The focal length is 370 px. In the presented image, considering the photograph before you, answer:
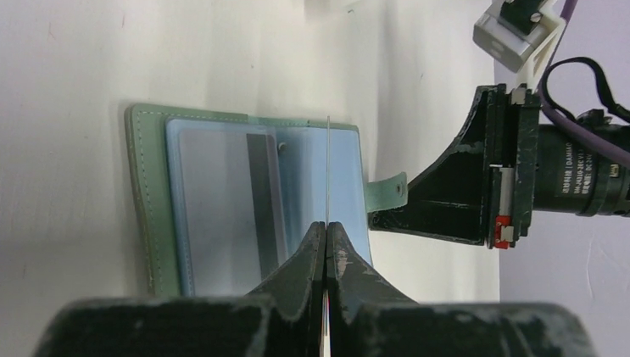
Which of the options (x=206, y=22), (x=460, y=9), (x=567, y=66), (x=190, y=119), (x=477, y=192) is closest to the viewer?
(x=190, y=119)

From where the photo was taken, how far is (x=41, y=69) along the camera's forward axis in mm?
117

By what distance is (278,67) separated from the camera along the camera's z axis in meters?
0.20

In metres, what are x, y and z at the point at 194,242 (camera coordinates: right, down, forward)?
(-0.046, 0.025, 0.141)

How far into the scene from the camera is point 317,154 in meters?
0.21

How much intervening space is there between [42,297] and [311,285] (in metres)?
0.09

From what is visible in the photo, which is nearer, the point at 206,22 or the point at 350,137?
the point at 206,22

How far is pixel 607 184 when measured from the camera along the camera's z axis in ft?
0.64

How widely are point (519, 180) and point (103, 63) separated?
20.5 cm

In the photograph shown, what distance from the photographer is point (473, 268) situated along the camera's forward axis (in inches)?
19.44

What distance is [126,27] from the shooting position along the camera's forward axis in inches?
5.47

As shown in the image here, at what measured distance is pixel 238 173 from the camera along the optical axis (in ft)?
0.52

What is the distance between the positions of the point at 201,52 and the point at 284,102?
55 millimetres

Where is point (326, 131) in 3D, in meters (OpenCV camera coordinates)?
(0.007, -0.028, 0.221)

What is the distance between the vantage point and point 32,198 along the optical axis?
113 millimetres

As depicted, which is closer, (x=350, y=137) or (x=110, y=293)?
(x=110, y=293)

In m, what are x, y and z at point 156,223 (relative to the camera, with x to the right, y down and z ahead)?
(-0.057, 0.016, 0.135)

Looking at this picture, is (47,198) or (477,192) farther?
(477,192)

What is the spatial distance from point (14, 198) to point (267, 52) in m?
0.13

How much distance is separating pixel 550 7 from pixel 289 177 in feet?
0.56

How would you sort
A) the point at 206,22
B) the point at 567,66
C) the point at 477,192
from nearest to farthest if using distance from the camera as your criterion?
the point at 206,22, the point at 477,192, the point at 567,66

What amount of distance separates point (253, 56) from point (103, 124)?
85 mm

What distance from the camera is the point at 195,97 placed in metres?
0.16
